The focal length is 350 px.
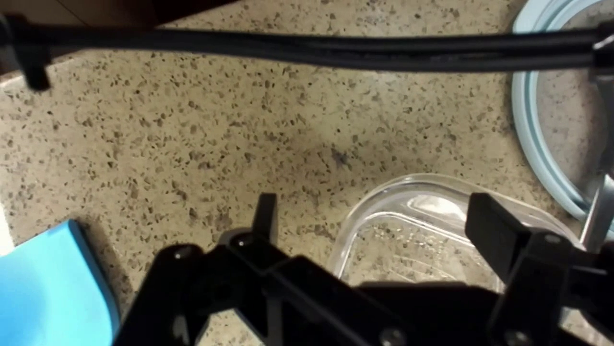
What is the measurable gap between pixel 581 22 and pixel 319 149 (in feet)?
0.64

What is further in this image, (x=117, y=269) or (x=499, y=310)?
(x=117, y=269)

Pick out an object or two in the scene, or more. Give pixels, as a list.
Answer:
- transparent bowl (431, 245)

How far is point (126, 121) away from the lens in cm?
22.1

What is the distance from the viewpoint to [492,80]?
0.757ft

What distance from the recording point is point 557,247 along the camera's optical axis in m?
0.11

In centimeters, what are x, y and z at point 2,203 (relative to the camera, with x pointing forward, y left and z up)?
(21.4, 18.6, -1.8)

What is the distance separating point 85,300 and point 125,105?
11.9 cm

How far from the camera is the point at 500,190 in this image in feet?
0.73

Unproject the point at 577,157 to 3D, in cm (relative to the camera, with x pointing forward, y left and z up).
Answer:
(22.7, -17.3, 1.0)

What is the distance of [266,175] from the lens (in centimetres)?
22.1

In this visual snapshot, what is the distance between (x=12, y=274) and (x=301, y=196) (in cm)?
17.6

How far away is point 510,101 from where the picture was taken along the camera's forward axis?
0.754 feet

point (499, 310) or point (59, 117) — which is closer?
point (499, 310)

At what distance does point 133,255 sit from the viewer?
0.21m

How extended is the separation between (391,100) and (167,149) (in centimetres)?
14.5

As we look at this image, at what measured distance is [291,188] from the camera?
0.22 m

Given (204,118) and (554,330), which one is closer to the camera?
(554,330)
